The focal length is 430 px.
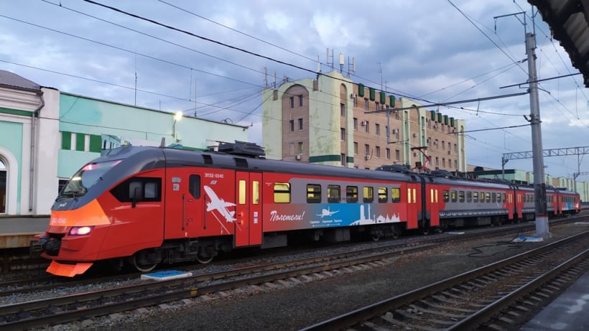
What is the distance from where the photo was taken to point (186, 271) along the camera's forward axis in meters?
11.0

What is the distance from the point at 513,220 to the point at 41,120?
35844 mm

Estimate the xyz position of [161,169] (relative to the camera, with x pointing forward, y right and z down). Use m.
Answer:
(10.84, -3.38, 0.09)

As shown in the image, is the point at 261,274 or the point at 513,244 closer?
the point at 261,274

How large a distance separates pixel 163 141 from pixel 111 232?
3314 millimetres

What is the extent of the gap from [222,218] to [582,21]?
376 inches

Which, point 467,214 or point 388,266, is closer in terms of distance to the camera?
point 388,266

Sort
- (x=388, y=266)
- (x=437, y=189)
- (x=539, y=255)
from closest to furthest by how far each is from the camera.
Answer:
(x=388, y=266)
(x=539, y=255)
(x=437, y=189)

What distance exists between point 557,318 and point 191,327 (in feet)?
18.7

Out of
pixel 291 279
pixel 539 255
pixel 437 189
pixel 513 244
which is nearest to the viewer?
pixel 291 279

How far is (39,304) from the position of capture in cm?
714

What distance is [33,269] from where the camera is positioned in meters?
12.0

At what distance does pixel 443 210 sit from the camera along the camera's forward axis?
79.0 ft

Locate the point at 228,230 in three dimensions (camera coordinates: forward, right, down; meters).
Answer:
(12.30, -1.91, 1.88)

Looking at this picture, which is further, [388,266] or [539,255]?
[539,255]

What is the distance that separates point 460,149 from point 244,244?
6467 centimetres

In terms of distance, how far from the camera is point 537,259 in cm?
1353

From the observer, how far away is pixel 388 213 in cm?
1927

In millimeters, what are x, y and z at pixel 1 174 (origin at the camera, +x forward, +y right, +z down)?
(18125, -12458, 366)

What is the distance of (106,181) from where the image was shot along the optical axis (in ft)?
32.3

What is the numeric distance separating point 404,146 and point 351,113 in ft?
38.8

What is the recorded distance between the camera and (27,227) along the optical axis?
1446cm

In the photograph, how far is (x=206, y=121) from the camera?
25.2 meters
